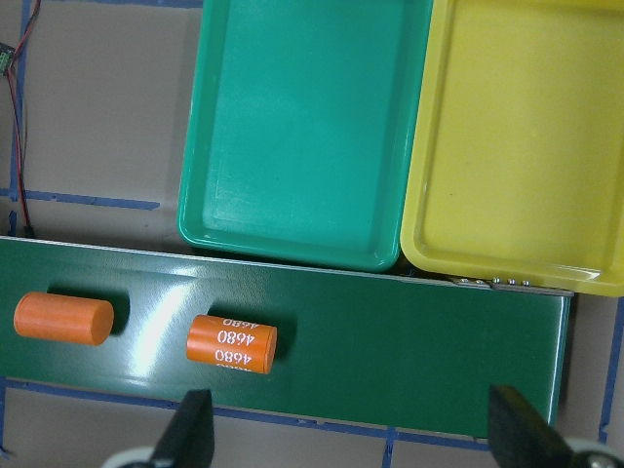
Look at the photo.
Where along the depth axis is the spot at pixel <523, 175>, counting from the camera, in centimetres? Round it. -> 51
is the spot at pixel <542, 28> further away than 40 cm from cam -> yes
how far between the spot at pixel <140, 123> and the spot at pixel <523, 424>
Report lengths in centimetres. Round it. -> 53
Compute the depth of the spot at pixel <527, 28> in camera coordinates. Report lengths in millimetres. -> 501
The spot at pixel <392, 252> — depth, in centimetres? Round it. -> 50
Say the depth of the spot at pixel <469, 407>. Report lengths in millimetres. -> 451
